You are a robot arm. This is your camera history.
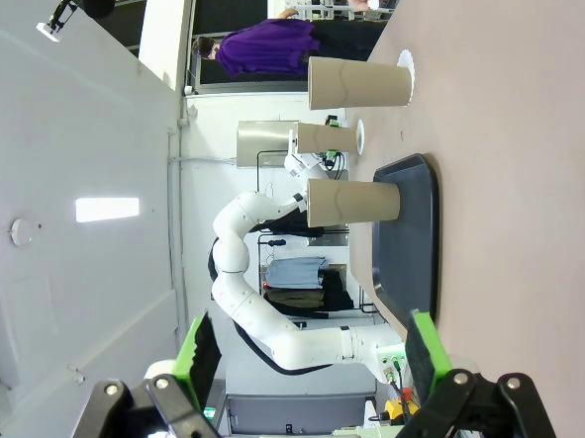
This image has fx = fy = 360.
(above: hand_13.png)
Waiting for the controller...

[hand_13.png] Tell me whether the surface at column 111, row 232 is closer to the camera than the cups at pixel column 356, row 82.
No.
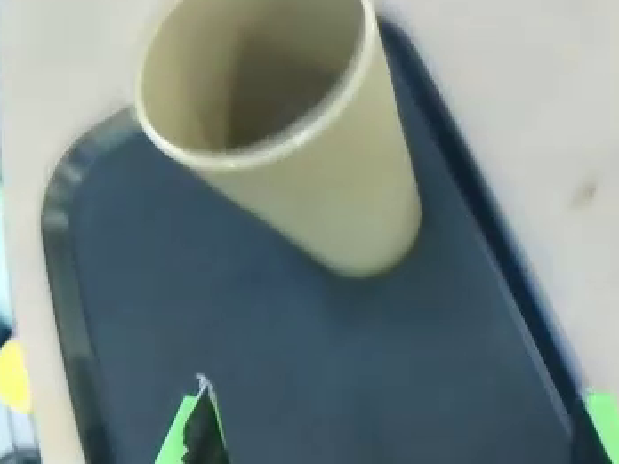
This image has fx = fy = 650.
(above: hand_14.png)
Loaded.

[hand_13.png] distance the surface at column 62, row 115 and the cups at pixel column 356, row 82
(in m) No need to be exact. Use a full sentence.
The estimated distance from the cups at pixel column 356, row 82 to the surface at column 62, row 115 is 2.3 metres.
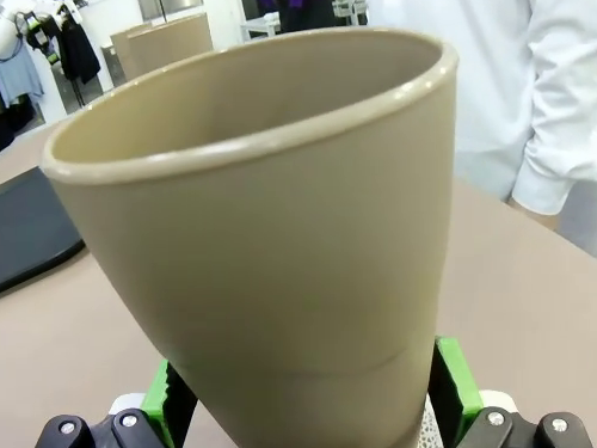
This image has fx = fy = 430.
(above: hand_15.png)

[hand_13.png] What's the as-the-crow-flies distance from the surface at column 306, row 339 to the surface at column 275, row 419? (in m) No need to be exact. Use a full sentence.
The Euclidean distance from the surface at column 306, row 339 to the surface at column 275, row 419 measures 4.3 metres.
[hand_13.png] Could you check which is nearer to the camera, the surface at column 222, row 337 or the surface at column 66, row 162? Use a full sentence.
Of the surface at column 222, row 337 and the surface at column 66, row 162, the camera is closer to the surface at column 66, row 162.
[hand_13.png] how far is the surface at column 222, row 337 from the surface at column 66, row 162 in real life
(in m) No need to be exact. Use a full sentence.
The 3D distance between the surface at column 66, row 162 and the surface at column 222, row 337 comes to 2.9 metres.
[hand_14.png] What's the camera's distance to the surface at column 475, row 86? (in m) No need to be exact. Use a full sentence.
The estimated depth of the surface at column 475, row 86 from the camera is 0.4 metres.
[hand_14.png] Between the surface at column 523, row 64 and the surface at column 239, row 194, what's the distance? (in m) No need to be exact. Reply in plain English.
Straight-line distance, the surface at column 523, row 64 to the surface at column 239, row 194: 0.2 metres.
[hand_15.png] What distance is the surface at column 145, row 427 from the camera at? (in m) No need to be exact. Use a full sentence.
Along the camera's viewing axis, the surface at column 145, row 427 is 0.1 metres out.
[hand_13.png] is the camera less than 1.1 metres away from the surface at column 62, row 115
No.
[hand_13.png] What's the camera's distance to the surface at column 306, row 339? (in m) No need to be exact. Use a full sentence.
Relative to the camera, the surface at column 306, row 339 sits at a depth of 0.9 metres.
